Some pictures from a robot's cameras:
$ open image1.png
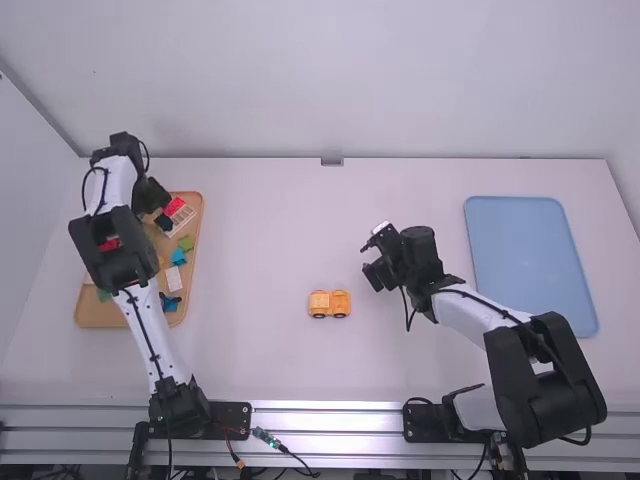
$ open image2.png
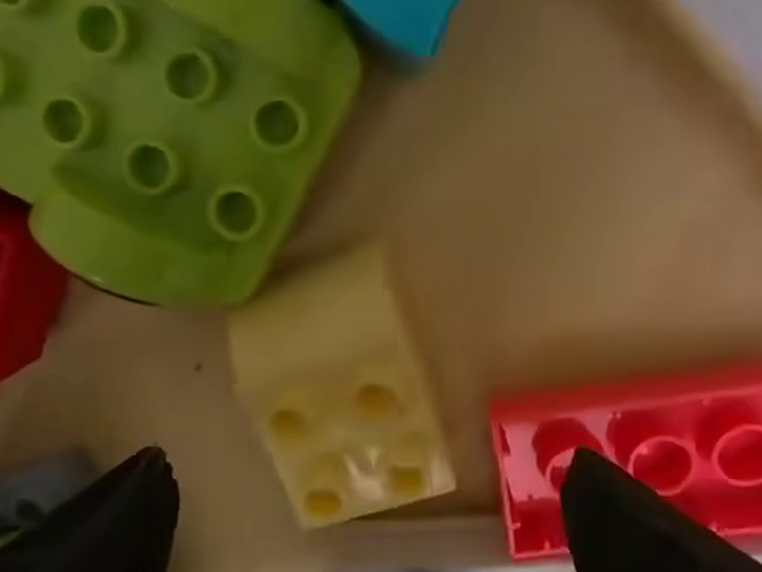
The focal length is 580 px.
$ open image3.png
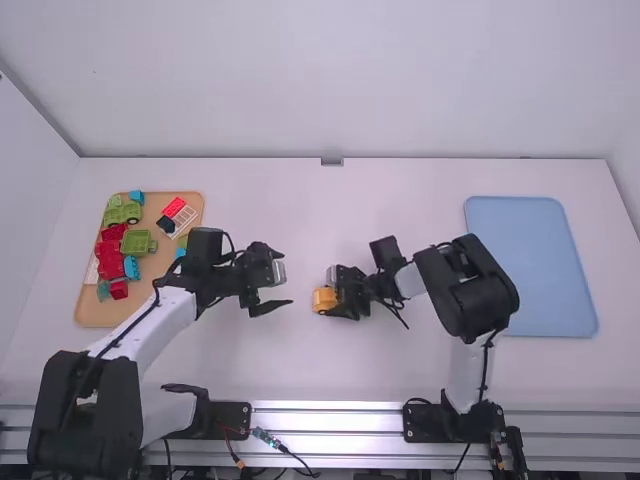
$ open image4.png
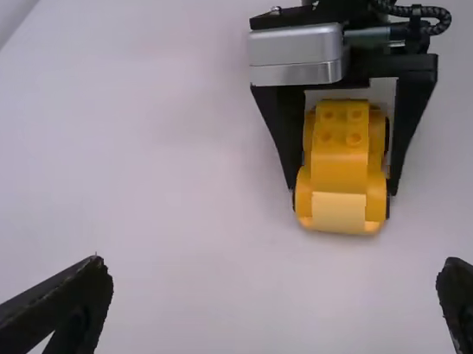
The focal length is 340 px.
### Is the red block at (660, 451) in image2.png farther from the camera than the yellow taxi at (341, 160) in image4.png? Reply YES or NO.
NO

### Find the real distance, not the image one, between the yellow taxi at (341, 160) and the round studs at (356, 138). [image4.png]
0.015 meters

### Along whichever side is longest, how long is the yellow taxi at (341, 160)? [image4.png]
0.082 meters

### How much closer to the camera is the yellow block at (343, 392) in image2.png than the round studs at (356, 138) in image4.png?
0.085 meters

